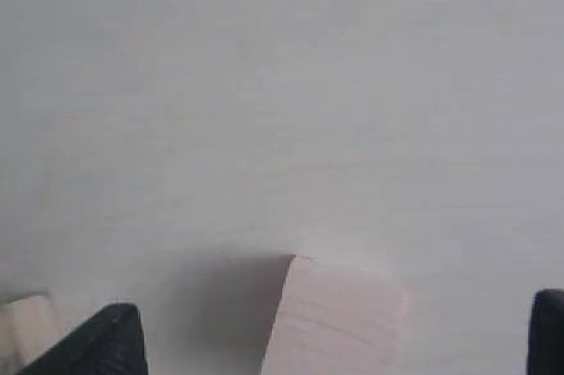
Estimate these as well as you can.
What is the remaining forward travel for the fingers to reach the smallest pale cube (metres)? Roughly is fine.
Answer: 0.07m.
